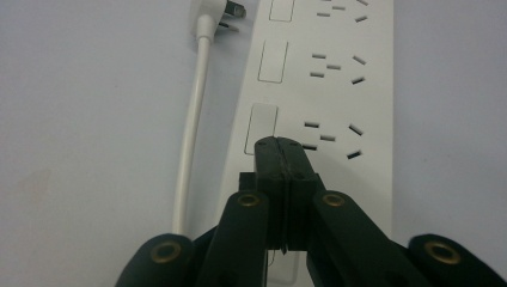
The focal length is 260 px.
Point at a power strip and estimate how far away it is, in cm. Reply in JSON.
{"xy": [316, 97], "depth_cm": 14.2}
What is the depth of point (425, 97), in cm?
16.4
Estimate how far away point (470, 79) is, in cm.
16.6
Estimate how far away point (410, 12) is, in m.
0.18
